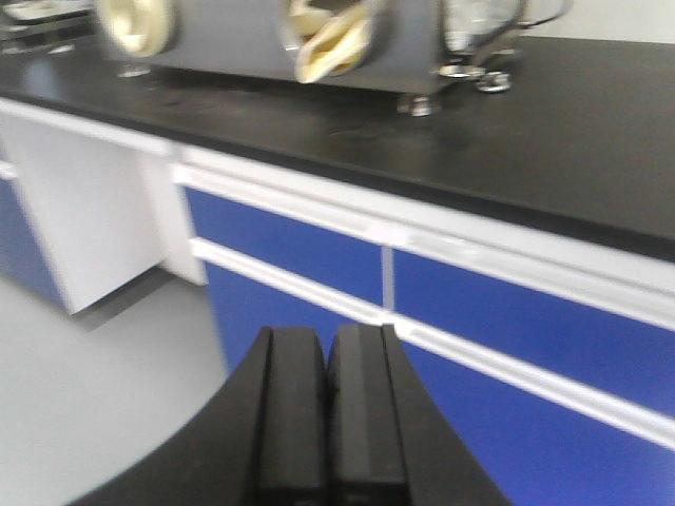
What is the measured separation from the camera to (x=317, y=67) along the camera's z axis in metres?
0.703

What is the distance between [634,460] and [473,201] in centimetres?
34.2

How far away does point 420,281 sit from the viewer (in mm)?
636

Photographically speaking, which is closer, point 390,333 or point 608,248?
point 390,333

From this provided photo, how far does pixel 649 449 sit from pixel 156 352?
1223mm

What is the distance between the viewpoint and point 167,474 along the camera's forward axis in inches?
2.76

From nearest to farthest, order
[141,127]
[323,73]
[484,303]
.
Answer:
[484,303]
[323,73]
[141,127]

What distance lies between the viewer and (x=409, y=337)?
2.267 feet

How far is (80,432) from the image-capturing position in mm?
1237

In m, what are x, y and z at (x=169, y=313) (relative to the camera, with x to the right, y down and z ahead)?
(-0.480, 0.261, 1.600)

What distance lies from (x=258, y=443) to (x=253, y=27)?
0.804 meters

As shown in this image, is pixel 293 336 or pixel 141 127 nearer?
pixel 293 336

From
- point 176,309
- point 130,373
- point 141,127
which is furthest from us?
point 176,309

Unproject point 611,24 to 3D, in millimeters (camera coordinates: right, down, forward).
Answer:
(554, -397, 1018)

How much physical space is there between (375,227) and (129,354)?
3.557 ft

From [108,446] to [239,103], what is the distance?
2.828ft

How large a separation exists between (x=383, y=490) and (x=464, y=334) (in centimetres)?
59.1

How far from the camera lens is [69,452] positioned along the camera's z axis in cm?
119.0

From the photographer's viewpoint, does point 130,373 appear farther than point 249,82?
Yes

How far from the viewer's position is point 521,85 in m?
0.794

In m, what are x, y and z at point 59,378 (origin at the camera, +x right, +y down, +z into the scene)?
(-0.711, 0.402, 1.398)

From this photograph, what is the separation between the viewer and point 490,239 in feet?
1.770

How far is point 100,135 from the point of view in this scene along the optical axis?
0.912 meters
